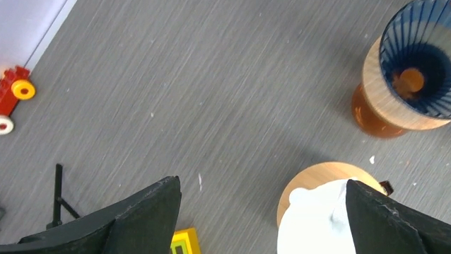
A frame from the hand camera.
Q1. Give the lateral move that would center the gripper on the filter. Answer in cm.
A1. 16.0 centimeters right

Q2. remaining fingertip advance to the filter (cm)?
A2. about 15.4 centimeters

